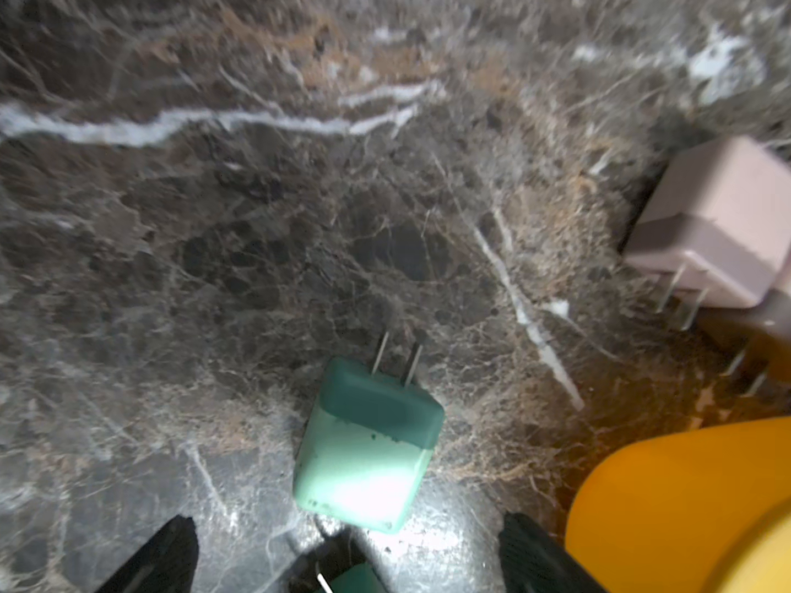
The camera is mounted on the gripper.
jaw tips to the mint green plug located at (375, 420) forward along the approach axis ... 1.2 inches
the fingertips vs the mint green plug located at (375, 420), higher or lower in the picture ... Lower
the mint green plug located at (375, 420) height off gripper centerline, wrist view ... Up 0.3 inches
